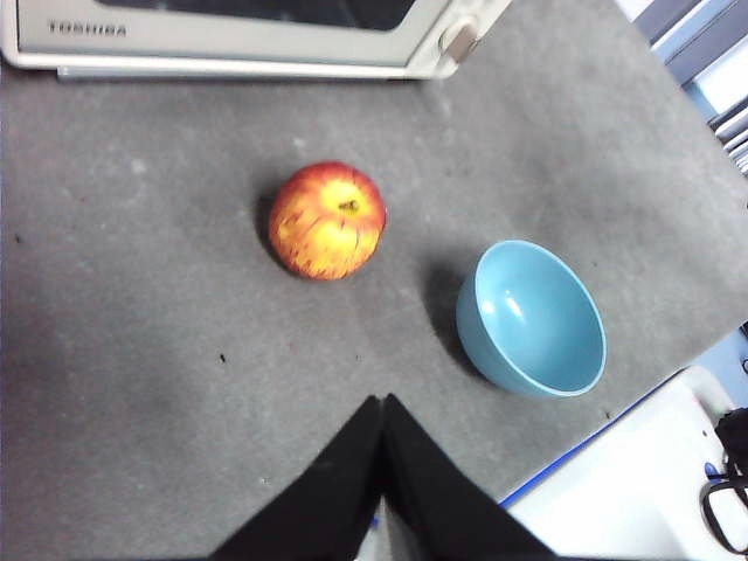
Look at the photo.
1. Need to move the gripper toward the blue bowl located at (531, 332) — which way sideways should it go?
Right
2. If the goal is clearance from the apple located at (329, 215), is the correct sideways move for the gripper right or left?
Right
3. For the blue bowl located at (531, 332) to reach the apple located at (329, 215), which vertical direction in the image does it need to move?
Up
